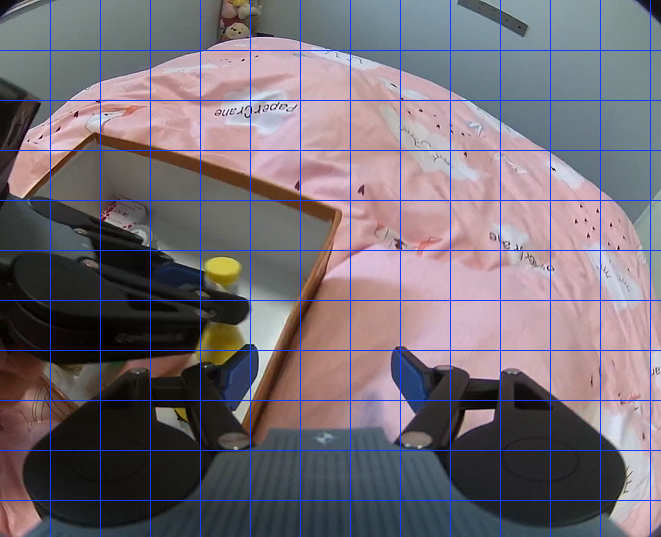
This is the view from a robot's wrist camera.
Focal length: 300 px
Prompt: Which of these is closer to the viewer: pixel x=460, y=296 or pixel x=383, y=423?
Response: pixel x=383, y=423

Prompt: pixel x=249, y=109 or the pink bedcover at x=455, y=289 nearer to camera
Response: That would be the pink bedcover at x=455, y=289.

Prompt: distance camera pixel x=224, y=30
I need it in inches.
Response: About 57.6 inches.

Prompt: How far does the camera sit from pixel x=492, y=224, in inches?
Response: Estimated at 18.8 inches.

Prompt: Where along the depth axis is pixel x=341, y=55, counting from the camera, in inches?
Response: 37.0 inches or so.

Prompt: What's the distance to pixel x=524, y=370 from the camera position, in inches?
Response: The camera is 7.4 inches from pixel x=524, y=370.

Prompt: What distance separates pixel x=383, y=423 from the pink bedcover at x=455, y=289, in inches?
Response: Around 5.3 inches, point to point.

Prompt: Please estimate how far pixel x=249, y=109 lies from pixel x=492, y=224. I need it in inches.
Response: 19.1 inches

